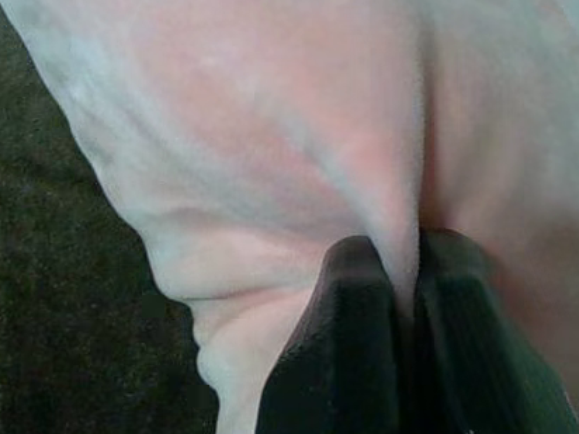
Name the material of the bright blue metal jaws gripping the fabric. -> The jaws are black, not bright blue; their material isn't certain.
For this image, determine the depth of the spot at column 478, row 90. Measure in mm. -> 107 mm
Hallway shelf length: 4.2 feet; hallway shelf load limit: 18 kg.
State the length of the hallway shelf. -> 4.2 feet
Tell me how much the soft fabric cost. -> I can't tell its price from the photo.
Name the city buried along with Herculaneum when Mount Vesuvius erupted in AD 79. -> Pompeii was buried in that eruption.
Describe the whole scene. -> Two black gripper jaws reach in from the bottom and pinch a fold of soft, pale pinkish fabric with whitish-green areas. The fabric is creased and fills most of the view. A dark, textured surface shows along the left side.
